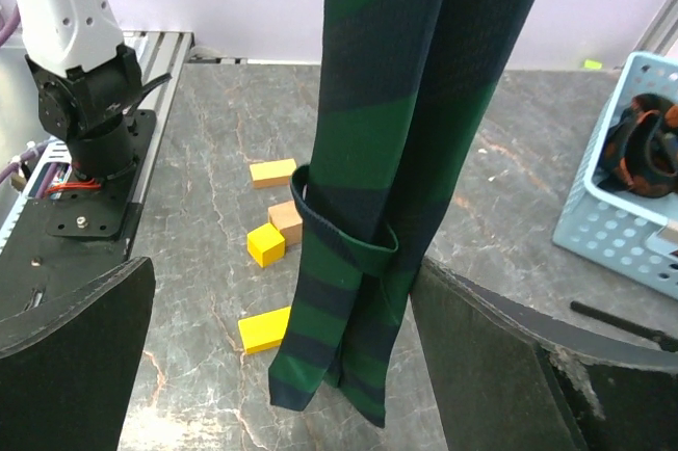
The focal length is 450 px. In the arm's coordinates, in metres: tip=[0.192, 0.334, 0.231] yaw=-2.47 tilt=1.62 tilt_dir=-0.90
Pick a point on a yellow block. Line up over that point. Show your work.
Yellow block: at (261, 328)
Spot straight below the gripper: (266, 449)
Gap right in the picture ≈ -0.006 m
Gap up in the picture ≈ 0.085 m
Picture right, in the arm's axes = (cos(yaw), sin(yaw)) = (cos(-2.47), sin(-2.47)) = (-0.783, -0.622)
Picture up, in the arm's axes = (-sin(yaw), cos(yaw)) = (0.622, -0.783)
Move = gap right × picture right + gap up × picture up = -0.006 × (-0.783, -0.622) + 0.085 × (0.622, -0.783) = (0.058, -0.063) m
New position = tip + move = (0.192, 0.334) + (0.058, -0.063) = (0.250, 0.271) m
Length of the move = √(0.058² + (-0.063)²) = 0.086 m
Lined up before moving (within 0.02 m)? 0.086 ≥ 0.02, so no
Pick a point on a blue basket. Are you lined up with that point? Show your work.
Blue basket: at (623, 230)
Spot straight below the gripper: (266, 449)
Gap right in the picture ≈ 0.301 m
Gap up in the picture ≈ 0.158 m
Picture right, in the arm's axes = (cos(yaw), sin(yaw)) = (cos(-2.47), sin(-2.47)) = (-0.783, -0.622)
Picture up, in the arm's axes = (-sin(yaw), cos(yaw)) = (0.622, -0.783)
Move = gap right × picture right + gap up × picture up = 0.301 × (-0.783, -0.622) + 0.158 × (0.622, -0.783) = (-0.137, -0.311) m
New position = tip + move = (0.192, 0.334) + (-0.137, -0.311) = (0.055, 0.023) m
Length of the move = √((-0.137)² + (-0.311)²) = 0.340 m
Lined up (within 0.02 m)? 0.340 ≥ 0.02, so no
